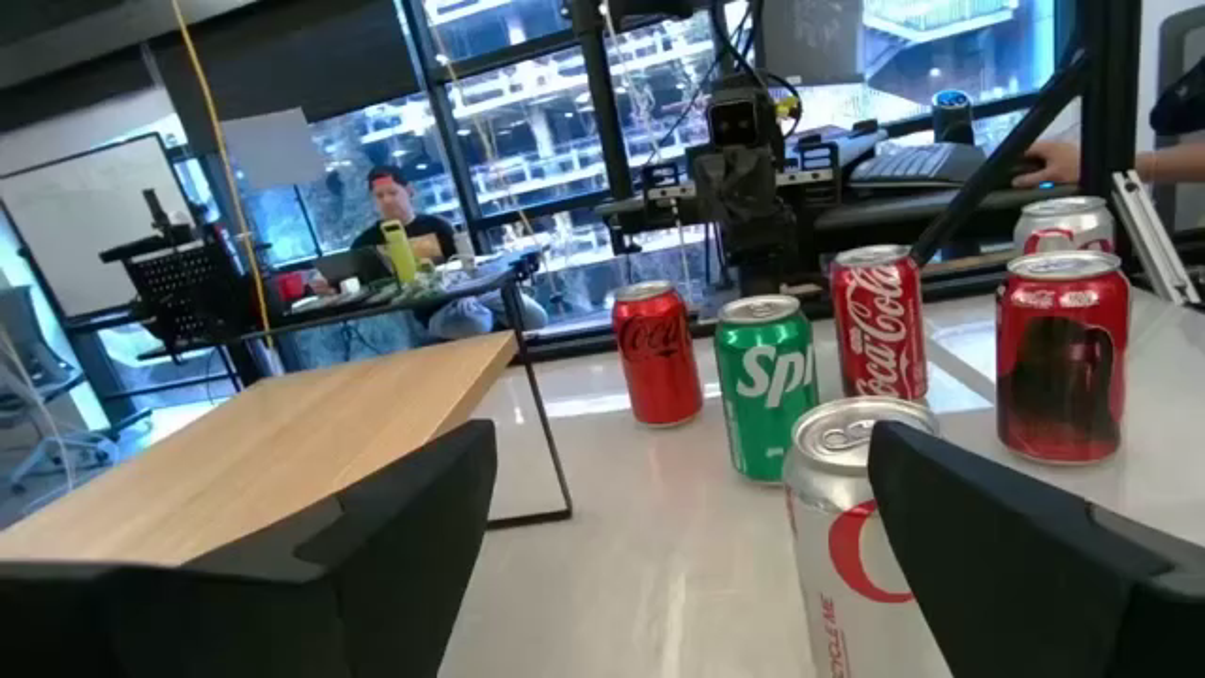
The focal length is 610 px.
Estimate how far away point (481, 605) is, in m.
0.373
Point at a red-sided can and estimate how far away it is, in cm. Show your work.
Position in the image: (1064, 298)
Opposite edges: (1059, 462), (1065, 251)
Span in the image = sqrt((1065 - 1059)^2 + (462 - 251)^2) = 211 px
Actual span: about 12.6 cm
Depth = focal length * actual span / span in the image = 610 * 12.6 / 211 = 36.4 cm
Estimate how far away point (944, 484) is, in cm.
8.2
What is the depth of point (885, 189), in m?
0.998
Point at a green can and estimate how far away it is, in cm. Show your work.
Position in the image: (763, 336)
Opposite edges: (721, 395), (816, 382)
Span in the image = sqrt((816 - 721)^2 + (395 - 382)^2) = 96 px
Actual span: about 6.2 cm
Depth = focal length * actual span / span in the image = 610 * 6.2 / 96 = 39.4 cm
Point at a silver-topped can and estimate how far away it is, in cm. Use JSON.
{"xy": [1064, 223], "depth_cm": 46.6}
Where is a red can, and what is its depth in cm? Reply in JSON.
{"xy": [876, 274], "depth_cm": 44.8}
